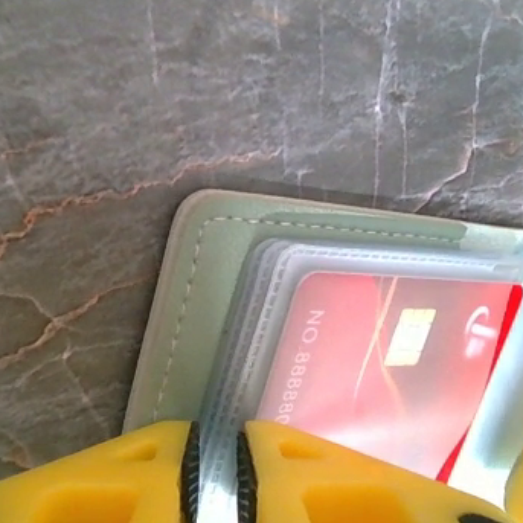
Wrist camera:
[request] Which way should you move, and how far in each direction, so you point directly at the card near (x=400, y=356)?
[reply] 3.2 centimeters right; 0.6 centimeters up
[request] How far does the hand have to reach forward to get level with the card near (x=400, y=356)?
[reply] 1.5 centimeters
